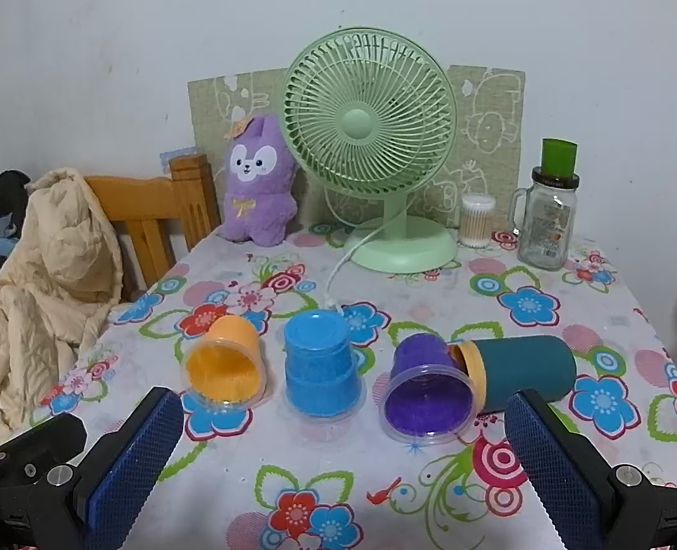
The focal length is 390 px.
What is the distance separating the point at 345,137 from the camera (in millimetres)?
423

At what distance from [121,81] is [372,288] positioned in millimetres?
667

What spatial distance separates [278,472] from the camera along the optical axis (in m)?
0.277

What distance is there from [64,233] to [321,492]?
0.689 meters

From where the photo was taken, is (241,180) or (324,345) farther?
(241,180)

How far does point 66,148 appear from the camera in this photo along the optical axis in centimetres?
74.6

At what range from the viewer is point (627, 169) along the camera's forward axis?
1.751 ft

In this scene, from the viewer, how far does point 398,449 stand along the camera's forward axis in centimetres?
29.0

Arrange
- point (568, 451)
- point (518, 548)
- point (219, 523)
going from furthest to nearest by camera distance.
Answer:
point (219, 523) > point (518, 548) > point (568, 451)

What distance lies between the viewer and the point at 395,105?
1.303 feet

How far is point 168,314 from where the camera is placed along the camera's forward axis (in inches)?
18.91

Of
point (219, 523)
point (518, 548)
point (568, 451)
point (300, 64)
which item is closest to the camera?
point (568, 451)

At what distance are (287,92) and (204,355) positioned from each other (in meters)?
0.318

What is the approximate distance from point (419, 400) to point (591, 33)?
2.043ft

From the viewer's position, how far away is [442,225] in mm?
670

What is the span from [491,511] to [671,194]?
681mm

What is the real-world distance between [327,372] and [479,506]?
159 millimetres

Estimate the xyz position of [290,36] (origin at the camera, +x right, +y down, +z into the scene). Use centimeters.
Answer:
(-8.1, -40.0, 56.3)

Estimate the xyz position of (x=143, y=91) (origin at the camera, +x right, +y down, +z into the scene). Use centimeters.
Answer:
(-39.4, -37.2, 65.3)

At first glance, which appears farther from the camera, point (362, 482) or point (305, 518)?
point (362, 482)

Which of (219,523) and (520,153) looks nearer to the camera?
(219,523)

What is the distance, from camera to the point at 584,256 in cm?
54.5

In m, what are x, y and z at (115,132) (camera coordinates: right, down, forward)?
(-0.484, -0.310, 0.707)
